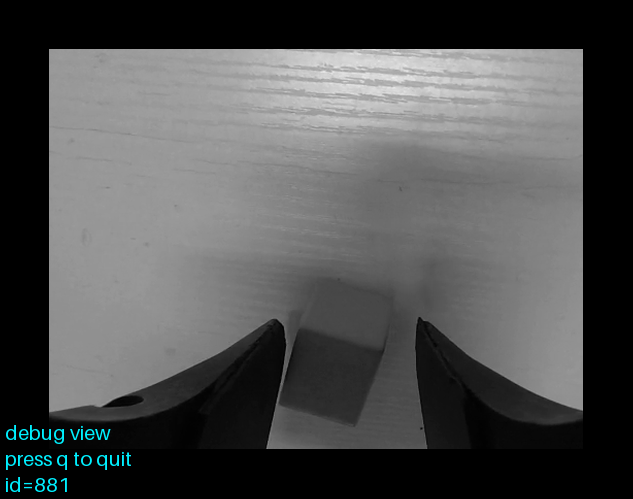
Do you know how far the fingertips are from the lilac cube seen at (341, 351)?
~0.015 m.

